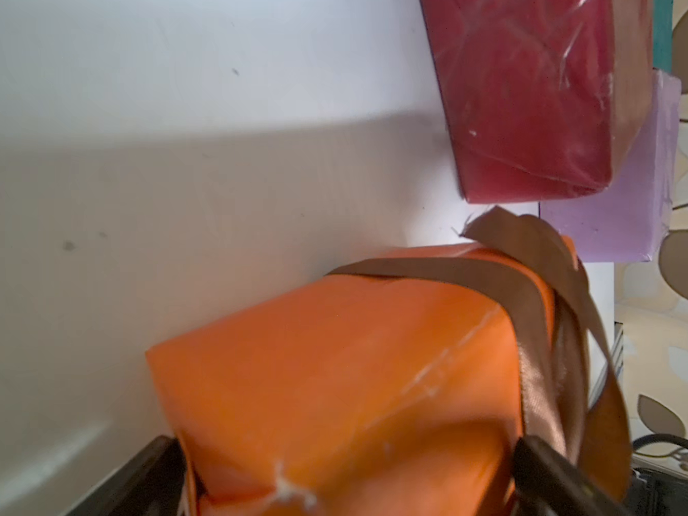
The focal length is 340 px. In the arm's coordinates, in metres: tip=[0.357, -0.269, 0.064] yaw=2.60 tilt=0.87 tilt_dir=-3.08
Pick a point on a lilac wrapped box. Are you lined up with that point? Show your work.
Lilac wrapped box: at (614, 207)
Spot straight below the gripper: (349, 453)
Gap right in the picture ≈ 0.265 m
Gap up in the picture ≈ 0.083 m
Picture right, in the arm's axes = (cos(yaw), sin(yaw)) = (cos(2.60), sin(2.60)) = (-0.857, 0.516)
Picture up, in the arm's axes = (-sin(yaw), cos(yaw)) = (-0.516, -0.857)
Move = gap right · picture right + gap up · picture up = 0.265 · (-0.857, 0.516) + 0.083 · (-0.516, -0.857) = (-0.270, 0.066) m
New position = tip + move = (0.357, -0.269) + (-0.270, 0.066) = (0.087, -0.203) m
Distance to move = √((-0.270)² + 0.066²) = 0.278 m
Lined up (within 0.02 m)? 0.278 ≥ 0.02, so no
